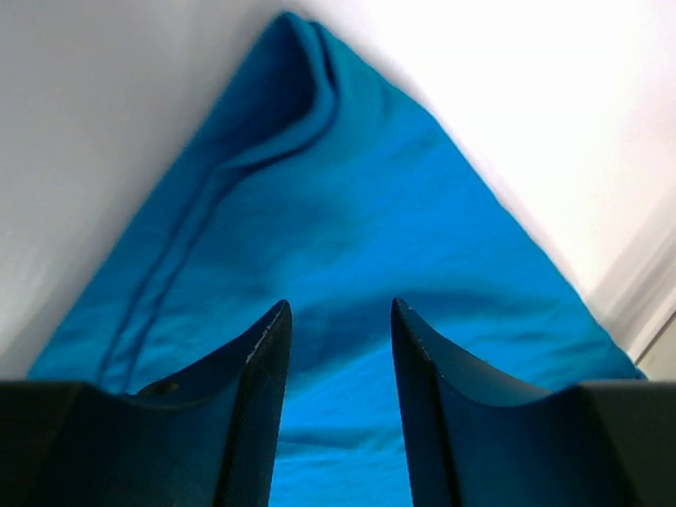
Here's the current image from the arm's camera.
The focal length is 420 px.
How far from the camera would you say the spot at pixel <42, 237> is? Round it. Tell me briefly. About 11 cm from the camera.
depth of the spot at pixel <555, 453>
Round it. Tell me briefly. Roughly 4 cm.
How far away does the spot at pixel <472, 26> sit from the point where this was shot? Round it. Tell me briefly. Somewhere near 15 cm.
The spot at pixel <532, 184> or the spot at pixel <340, 158>, farther from camera? Answer in a sentence. It would be the spot at pixel <532, 184>.
